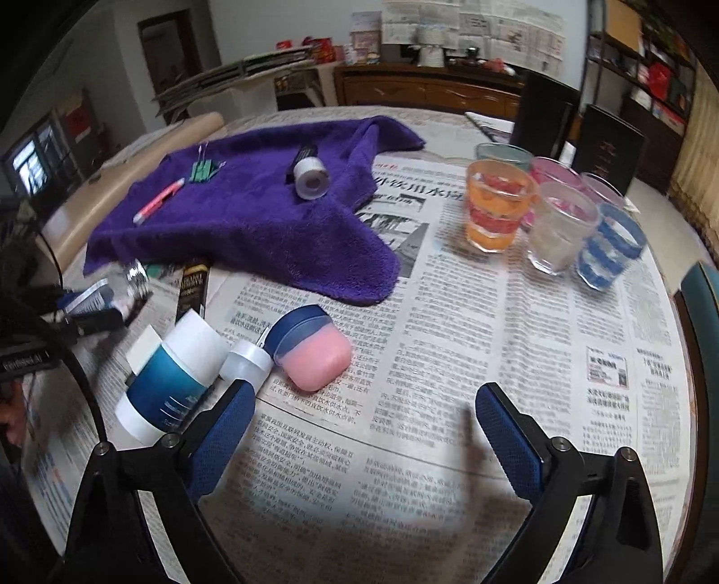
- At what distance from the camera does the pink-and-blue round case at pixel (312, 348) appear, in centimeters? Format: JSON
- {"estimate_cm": 12.5}
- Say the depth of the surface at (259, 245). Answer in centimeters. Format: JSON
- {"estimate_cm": 15.9}
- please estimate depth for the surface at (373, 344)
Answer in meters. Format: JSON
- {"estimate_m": 0.144}
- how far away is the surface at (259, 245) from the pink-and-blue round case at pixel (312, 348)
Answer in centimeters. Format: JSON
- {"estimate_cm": 7.8}
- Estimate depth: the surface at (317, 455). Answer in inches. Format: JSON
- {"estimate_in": 4.4}
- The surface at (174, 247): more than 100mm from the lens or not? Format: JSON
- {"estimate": true}
